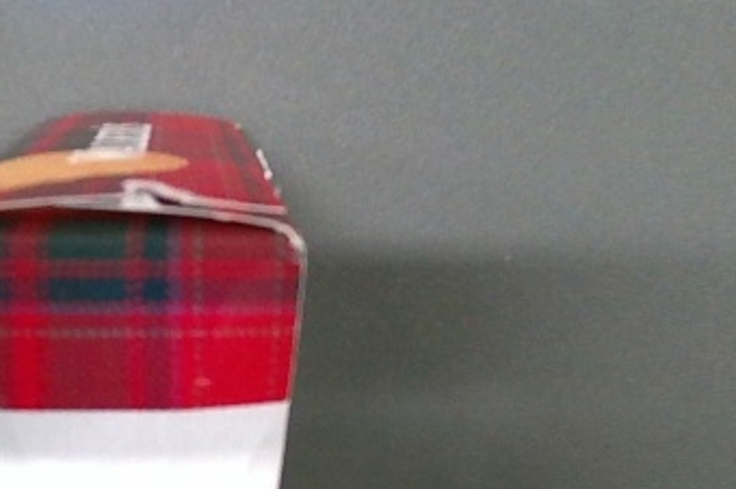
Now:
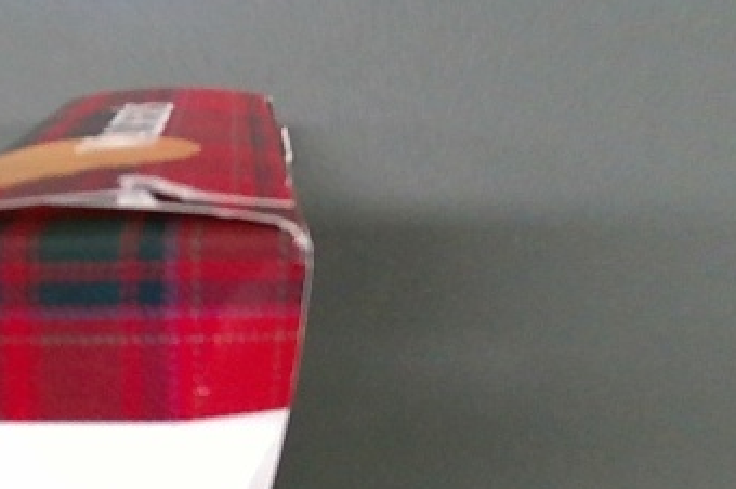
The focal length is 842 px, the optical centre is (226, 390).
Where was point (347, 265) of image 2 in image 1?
[331, 305]
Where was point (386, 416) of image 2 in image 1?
[381, 473]
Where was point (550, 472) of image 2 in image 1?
out of view
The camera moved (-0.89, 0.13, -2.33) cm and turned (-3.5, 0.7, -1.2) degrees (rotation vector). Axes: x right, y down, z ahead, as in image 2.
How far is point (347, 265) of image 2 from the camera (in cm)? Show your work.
Match in image 1: (331, 305)
Lens distortion: small
Without the rotation = (331, 305) rotated by (3.5, -0.7, 1.2) degrees = (324, 255)
Shift in x = 324 - 347 = -23 px
Pixels from centre = 324 - 226 = 98 px
Depth = (focal length * move right - pixels from centre * move ahead) / shift = (842 * (-0.89) - 98 * (-2.33)) / (-23) = (-749.38 - (-228.34)) / (-23) = -521.04 / (-23) = 22.7 cm
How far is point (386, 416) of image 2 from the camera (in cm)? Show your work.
Match in image 1: (381, 473)
Lens distortion: small
Without the rotation = (381, 473) rotated by (3.5, -0.7, 1.2) degrees = (369, 424)
Shift in x = 369 - 386 = -17 px
Pixels from centre = 369 - 226 = 143 px
Depth = (focal length * move right - pixels from centre * move ahead) / shift = (842 * (-0.89) - 143 * (-2.33)) / (-17) = (-749.38 - (-333.19)) / (-17) = -416.19 / (-17) = 24.5 cm
